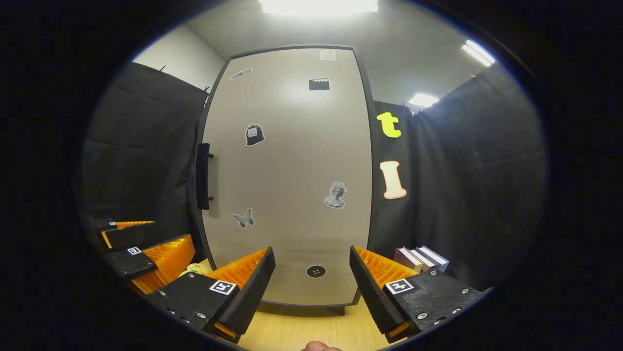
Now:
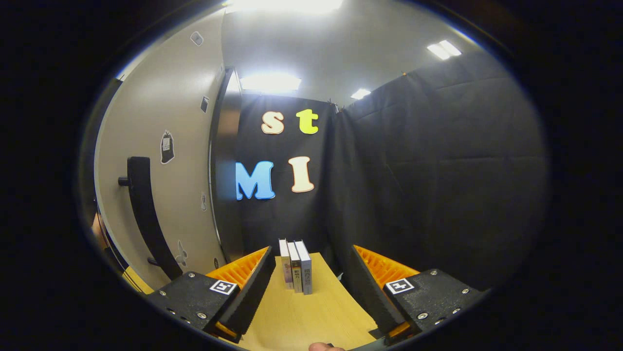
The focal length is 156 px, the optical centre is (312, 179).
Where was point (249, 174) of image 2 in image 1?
hidden
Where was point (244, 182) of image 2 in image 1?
hidden
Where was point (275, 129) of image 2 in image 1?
hidden
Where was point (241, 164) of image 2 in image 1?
hidden
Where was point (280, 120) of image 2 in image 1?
hidden
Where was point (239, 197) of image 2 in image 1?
hidden
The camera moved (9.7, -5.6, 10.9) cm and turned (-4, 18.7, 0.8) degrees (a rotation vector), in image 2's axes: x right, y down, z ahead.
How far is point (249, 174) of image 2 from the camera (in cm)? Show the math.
Match in image 1: hidden, so can't triangulate
Estimated depth ≈ 94.9 cm
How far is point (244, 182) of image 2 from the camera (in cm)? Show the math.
Match in image 1: hidden, so can't triangulate
Estimated depth ≈ 91.9 cm
